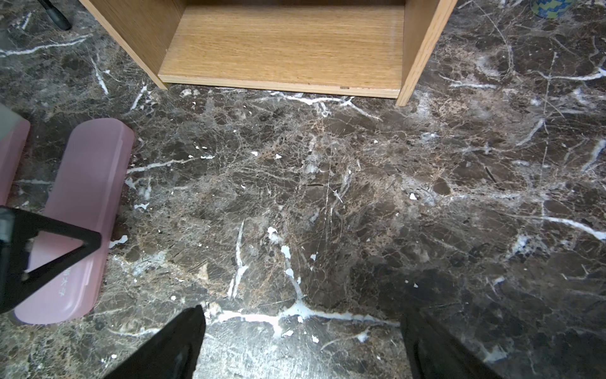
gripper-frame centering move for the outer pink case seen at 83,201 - left 246 millimeters; down 27 millimeters
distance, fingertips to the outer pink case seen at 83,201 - 287 millimeters
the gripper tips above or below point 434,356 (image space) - above
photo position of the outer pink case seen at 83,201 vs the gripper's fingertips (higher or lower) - higher
